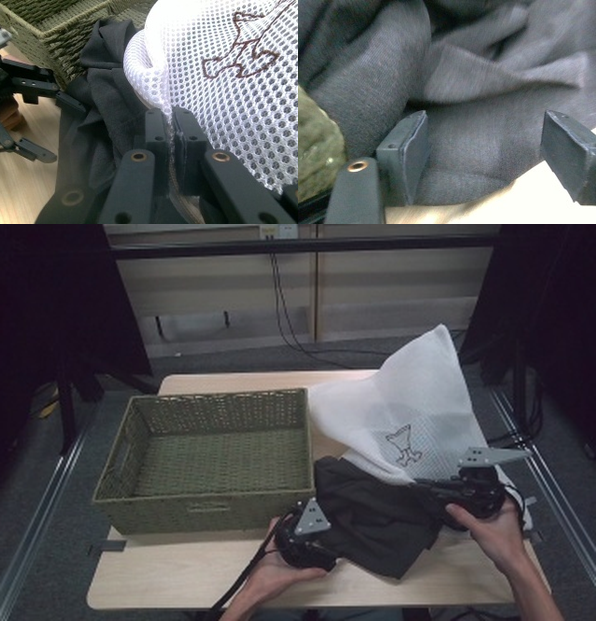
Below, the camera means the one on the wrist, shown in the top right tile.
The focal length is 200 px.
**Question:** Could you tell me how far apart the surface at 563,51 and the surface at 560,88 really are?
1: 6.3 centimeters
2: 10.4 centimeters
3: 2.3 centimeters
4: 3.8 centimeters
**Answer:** 4: 3.8 centimeters

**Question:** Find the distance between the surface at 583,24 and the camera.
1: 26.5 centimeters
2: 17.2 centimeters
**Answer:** 2: 17.2 centimeters

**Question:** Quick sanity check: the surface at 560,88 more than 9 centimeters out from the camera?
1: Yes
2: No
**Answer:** 1: Yes

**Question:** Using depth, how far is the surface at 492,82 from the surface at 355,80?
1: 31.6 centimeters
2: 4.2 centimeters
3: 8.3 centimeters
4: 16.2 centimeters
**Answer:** 3: 8.3 centimeters

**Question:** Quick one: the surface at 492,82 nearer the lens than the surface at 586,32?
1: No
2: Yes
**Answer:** 2: Yes

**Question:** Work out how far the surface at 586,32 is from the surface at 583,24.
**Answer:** 0.7 centimeters

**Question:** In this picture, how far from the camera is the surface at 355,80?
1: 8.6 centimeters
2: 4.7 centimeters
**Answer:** 1: 8.6 centimeters

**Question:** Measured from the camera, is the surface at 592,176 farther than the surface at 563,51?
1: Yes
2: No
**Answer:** 2: No

